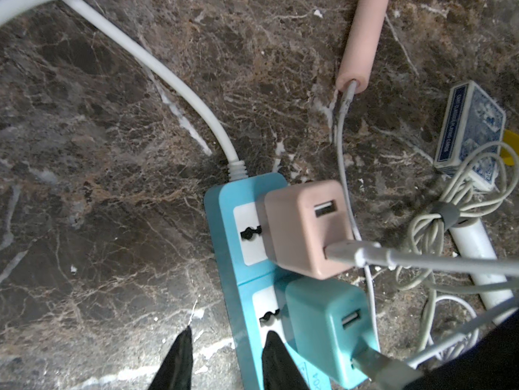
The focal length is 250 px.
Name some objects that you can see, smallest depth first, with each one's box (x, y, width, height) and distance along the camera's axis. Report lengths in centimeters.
1. teal USB charger: [275, 276, 103, 114], 11.4 cm
2. pink USB charger: [258, 180, 95, 100], 11.4 cm
3. white cylinder: [449, 218, 67, 106], 24.0 cm

